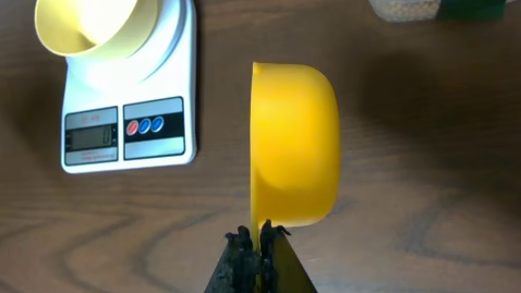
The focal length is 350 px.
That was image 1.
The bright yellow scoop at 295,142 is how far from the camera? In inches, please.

3.9 inches

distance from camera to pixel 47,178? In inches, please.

14.9 inches

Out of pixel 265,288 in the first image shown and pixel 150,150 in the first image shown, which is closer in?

pixel 265,288 in the first image shown

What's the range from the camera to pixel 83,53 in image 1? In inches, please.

11.5 inches

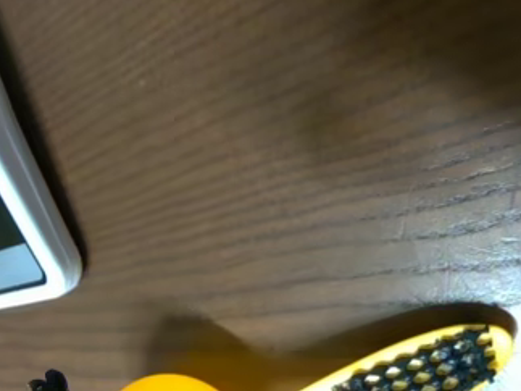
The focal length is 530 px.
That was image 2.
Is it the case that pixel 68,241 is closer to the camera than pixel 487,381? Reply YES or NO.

NO

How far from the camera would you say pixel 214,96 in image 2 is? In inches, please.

6.2 inches

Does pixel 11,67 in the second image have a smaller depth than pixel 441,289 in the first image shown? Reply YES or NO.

YES

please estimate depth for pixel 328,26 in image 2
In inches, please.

5.2 inches

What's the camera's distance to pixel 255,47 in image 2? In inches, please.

5.7 inches

